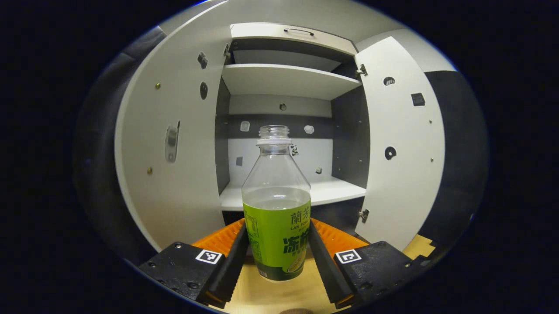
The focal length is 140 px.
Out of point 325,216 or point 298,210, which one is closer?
point 298,210

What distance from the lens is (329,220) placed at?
0.540 m

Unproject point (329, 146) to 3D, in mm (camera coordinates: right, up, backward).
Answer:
(241, 69, -632)

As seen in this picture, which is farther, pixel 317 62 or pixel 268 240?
pixel 317 62

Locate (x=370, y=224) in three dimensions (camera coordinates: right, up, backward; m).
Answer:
(0.297, -0.239, -0.329)

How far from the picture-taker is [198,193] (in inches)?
7.92

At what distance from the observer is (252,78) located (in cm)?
40.2

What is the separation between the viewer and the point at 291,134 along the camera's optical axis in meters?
0.599

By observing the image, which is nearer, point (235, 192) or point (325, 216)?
point (235, 192)

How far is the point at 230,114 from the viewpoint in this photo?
0.548m

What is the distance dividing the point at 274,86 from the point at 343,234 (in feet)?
1.842

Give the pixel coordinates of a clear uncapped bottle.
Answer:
(276, 209)

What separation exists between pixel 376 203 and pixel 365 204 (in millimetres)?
51

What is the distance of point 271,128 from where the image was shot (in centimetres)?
12.3

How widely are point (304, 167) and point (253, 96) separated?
43.1 cm

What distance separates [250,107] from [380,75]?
52.9 centimetres

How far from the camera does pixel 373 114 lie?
0.347 meters

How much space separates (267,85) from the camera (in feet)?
1.546

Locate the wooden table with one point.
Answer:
[270, 294]

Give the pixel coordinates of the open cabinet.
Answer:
(288, 81)

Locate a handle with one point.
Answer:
(296, 31)

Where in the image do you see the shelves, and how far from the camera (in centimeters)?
(336, 192), 42.5 centimeters
